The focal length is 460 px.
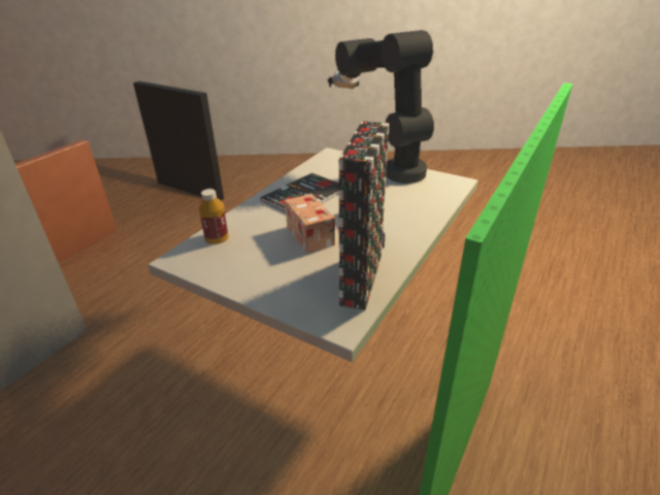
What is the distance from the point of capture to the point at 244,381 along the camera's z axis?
1752 millimetres

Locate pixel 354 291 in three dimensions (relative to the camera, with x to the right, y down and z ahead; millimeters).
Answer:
(45, 82, 855)

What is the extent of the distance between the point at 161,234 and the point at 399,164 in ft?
5.79

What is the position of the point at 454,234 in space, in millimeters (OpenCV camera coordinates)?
(700, -73, 2578)

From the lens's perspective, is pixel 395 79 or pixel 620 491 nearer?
pixel 395 79

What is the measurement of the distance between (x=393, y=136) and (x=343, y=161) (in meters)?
0.60

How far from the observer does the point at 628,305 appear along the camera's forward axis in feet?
6.78

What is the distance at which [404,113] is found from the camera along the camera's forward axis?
123.5cm

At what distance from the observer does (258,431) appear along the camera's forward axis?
1573 mm

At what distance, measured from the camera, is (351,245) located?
799 millimetres

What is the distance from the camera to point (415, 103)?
1.22 metres

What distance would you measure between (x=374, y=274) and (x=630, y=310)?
1.68 meters

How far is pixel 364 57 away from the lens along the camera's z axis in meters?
1.29

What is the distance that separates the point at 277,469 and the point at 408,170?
1019 mm

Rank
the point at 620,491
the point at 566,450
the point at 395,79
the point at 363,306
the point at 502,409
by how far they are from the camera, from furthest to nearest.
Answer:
the point at 502,409 > the point at 566,450 > the point at 620,491 > the point at 395,79 > the point at 363,306

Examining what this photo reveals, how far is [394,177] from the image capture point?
51.79 inches

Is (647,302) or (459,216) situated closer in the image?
(647,302)

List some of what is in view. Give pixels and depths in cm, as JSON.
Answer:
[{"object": "bottle", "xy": [212, 219], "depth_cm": 103.3}, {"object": "book", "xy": [302, 188], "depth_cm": 127.7}, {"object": "box", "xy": [361, 211], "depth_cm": 75.6}]
